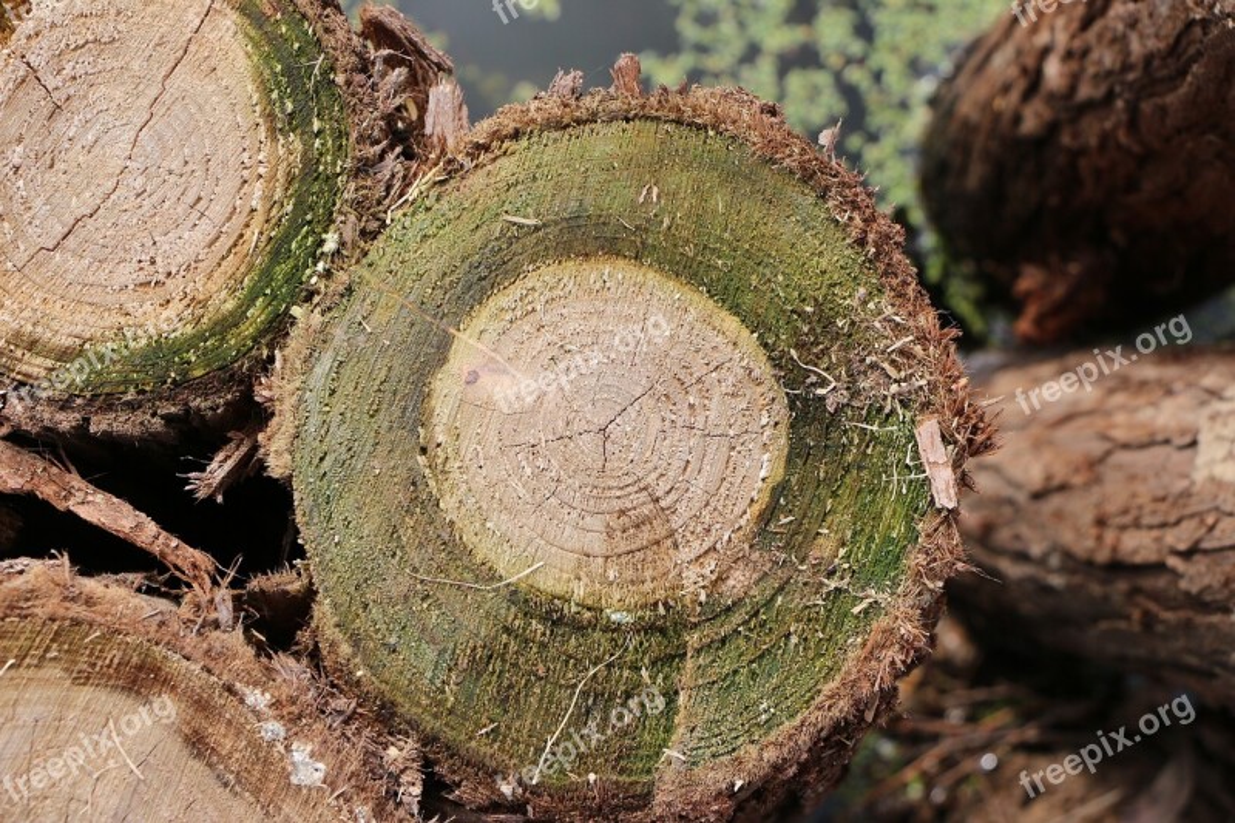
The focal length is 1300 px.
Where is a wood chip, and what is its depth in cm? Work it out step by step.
Pixel: (937, 463)
Opposite edges: (925, 422), (950, 510)
Apparent size = sqrt((950 - 925)^2 + (510 - 422)^2) = 91 px
Actual size ≈ 2.9 cm
Distance from the camera = focal length * actual size / apparent size = 1300 * 2.9 / 91 = 41.4 cm
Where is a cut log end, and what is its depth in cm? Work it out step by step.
Pixel: (632, 459)
Opposite edges: (607, 811), (656, 94)
Apparent size = sqrt((656 - 607)^2 + (811 - 94)^2) = 719 px
Actual size ≈ 23.0 cm
Distance from the camera = focal length * actual size / apparent size = 1300 * 23.0 / 719 = 41.6 cm
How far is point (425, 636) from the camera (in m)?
0.41
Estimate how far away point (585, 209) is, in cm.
42.1
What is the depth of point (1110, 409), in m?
0.61
